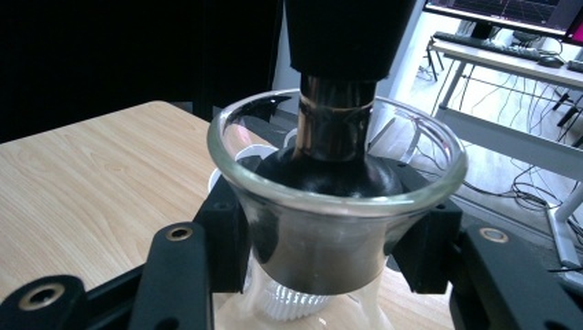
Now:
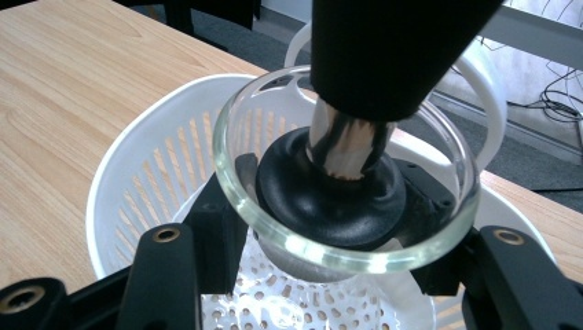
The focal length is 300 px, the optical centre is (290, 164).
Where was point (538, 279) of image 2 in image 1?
on the gripper
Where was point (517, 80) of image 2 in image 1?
[490, 173]
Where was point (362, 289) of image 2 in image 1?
hidden
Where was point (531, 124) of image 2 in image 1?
[505, 211]
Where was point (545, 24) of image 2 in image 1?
[499, 129]
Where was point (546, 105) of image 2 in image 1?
[517, 195]
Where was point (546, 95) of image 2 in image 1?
[516, 186]
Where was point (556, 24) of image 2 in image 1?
[507, 129]
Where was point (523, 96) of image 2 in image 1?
[496, 187]
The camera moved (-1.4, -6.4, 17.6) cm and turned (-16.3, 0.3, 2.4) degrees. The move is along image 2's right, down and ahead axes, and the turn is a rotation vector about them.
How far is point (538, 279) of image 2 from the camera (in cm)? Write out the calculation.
In image 1: it moves with the camera, so can't triangulate
Depth: about 5.6 cm
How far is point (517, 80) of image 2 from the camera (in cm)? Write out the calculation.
In image 1: (490, 173)
Lens distortion: small
With the camera's turn undone = (490, 173) rotated by (16.3, -0.3, -2.4) degrees = (493, 77)
Parallax in x = 493 - 517 = -24 px
Pixels from centre = 493 - 290 = 203 px
Depth = (focal length * move right - pixels from centre * move ahead) / parallax = (300 * (-1.4) - 203 * 17.6) / (-24) = (-420 - 3572.8) / (-24) = -3992.8 / (-24) = 166.4 cm
